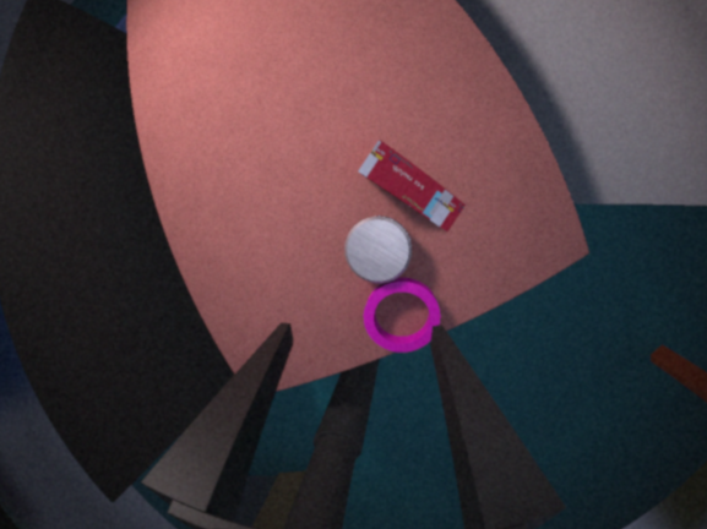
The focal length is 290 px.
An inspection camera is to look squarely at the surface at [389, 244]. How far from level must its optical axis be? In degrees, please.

90

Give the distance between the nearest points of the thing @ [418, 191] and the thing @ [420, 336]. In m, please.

0.08

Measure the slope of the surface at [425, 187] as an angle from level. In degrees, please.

25

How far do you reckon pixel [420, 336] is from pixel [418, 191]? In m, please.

0.19

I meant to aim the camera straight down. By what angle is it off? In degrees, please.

15

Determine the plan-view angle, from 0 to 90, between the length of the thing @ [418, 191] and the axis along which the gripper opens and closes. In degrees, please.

33

